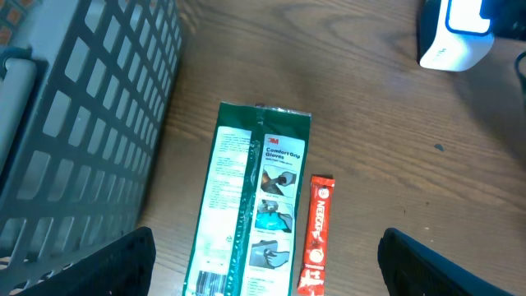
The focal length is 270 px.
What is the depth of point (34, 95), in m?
0.134
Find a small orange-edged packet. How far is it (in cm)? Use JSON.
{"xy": [311, 279], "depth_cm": 34.5}
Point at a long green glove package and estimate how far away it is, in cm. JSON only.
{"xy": [242, 256], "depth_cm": 34.2}
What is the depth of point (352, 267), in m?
0.360
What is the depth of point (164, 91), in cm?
34.2
